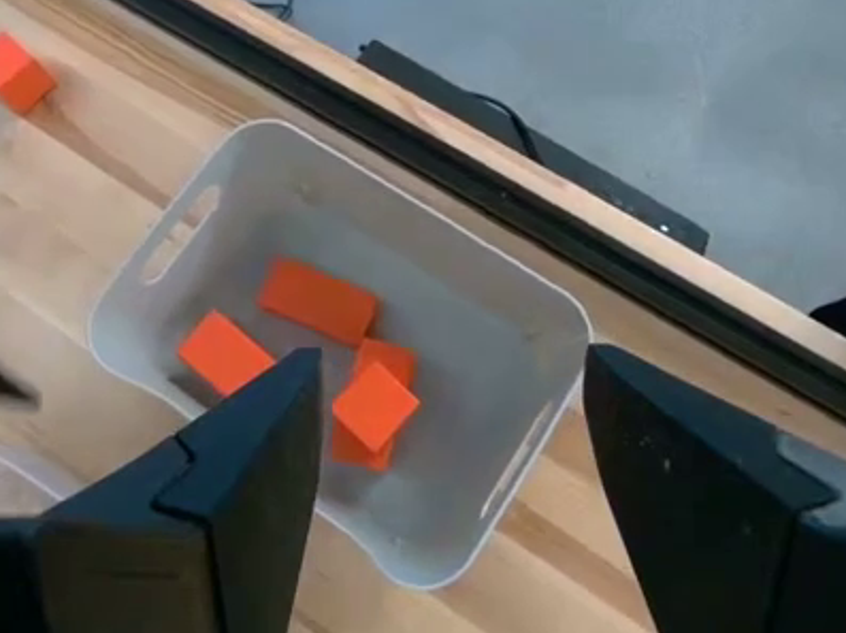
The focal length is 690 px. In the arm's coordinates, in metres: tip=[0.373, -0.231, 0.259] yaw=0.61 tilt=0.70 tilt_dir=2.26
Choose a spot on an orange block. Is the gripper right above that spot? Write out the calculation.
Orange block: pixel (11, 73)
Spot straight below the gripper: (451, 458)
Gap right in the picture ≈ -0.253 m
Gap up in the picture ≈ 0.217 m
Picture right, in the arm's axes = (cos(yaw), sin(yaw)) = (cos(0.61), sin(0.61)) = (0.820, 0.573)
Picture up, in the arm's axes = (-sin(yaw), cos(yaw)) = (-0.573, 0.820)
Move = gap right × picture right + gap up × picture up = -0.253 × (0.820, 0.573) + 0.217 × (-0.573, 0.820) = (-0.332, 0.033) m
Goal = tip + move = (0.373, -0.231) + (-0.332, 0.033) = (0.041, -0.198) m
Distance to move = √((-0.332)² + 0.033²) = 0.334 m
Lined up (within 0.02 m)? 0.334 ≥ 0.02, so no
